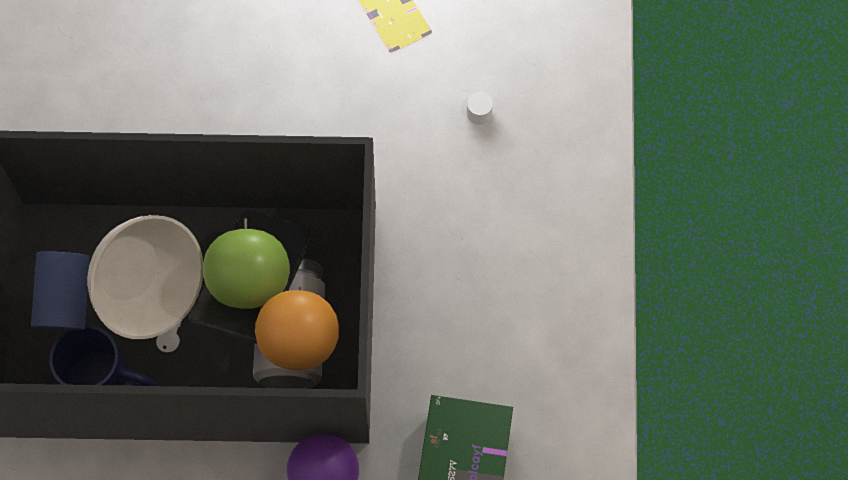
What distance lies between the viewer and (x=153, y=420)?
1.574 metres

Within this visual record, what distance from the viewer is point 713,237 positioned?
264.8cm

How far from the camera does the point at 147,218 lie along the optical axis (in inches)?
59.91

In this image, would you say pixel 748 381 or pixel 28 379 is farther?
pixel 748 381

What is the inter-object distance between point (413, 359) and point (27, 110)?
50.4cm

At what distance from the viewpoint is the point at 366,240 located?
1544 millimetres

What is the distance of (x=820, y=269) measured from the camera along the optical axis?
2.630 m

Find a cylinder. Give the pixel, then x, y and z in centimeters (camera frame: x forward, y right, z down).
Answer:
(60,290), at (155.2, -34.4, 4.8)

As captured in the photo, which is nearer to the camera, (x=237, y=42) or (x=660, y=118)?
(x=237, y=42)

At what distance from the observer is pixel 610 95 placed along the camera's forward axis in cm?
179.1

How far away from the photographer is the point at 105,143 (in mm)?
1587

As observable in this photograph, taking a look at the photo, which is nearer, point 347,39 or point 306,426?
point 306,426

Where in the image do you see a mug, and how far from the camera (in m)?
(92,360), 1.668 m

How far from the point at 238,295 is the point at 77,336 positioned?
0.635ft

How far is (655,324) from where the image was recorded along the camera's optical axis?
8.509 feet

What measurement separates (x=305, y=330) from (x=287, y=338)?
0.059ft

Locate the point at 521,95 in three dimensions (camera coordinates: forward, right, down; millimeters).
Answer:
(1789, 106, -158)

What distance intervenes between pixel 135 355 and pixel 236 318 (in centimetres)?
16.1

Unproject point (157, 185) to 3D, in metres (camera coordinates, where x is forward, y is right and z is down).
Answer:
(1.682, -0.273, -0.056)
